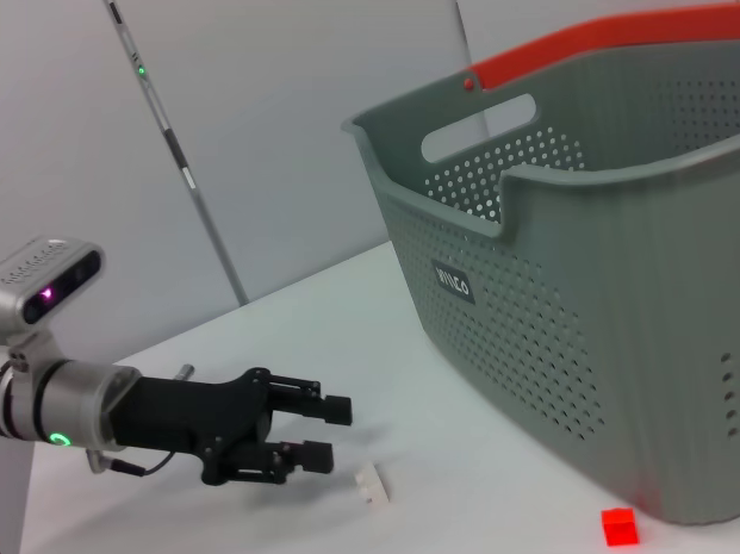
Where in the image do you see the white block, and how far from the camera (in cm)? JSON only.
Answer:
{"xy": [371, 484], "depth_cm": 48.5}

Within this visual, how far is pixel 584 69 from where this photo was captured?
2.080 ft

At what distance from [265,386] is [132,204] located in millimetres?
401

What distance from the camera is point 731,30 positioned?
511 millimetres

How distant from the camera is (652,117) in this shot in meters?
0.61

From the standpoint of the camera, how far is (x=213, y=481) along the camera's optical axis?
44.1 cm

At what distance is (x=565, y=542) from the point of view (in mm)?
387

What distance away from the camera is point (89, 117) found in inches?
29.70

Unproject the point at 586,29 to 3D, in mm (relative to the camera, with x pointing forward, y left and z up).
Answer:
(627, -187, 213)

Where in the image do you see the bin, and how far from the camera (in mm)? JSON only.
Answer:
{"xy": [607, 292], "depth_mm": 312}

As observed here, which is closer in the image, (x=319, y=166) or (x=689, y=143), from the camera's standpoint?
(x=689, y=143)

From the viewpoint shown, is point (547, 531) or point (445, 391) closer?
point (547, 531)

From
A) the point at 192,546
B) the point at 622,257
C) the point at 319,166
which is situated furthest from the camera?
the point at 319,166

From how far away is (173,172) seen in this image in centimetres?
79.9

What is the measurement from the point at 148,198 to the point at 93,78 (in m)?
0.13

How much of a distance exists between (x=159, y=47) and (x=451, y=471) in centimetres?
53.5

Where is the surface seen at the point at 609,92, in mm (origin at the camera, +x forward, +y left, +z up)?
(632, -208, 161)

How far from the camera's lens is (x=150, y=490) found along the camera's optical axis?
567 mm

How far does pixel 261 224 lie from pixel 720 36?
0.51m
